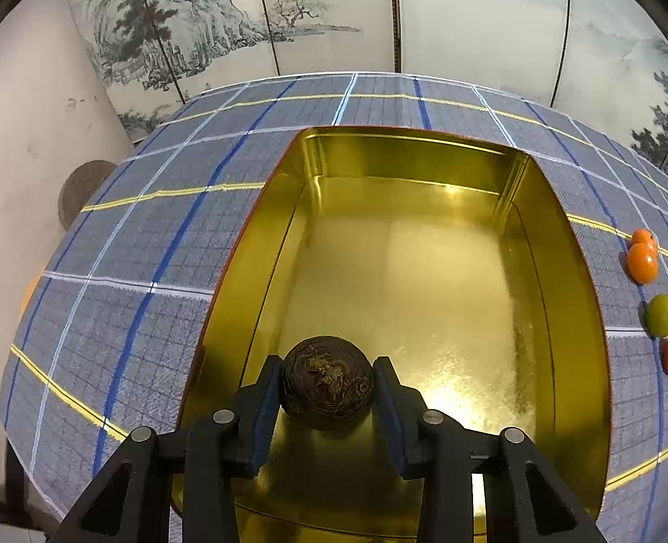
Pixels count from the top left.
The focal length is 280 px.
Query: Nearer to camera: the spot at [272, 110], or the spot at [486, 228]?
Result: the spot at [486, 228]
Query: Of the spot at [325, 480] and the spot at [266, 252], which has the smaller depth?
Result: the spot at [325, 480]
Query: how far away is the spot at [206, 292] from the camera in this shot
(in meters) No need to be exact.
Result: about 0.17 m
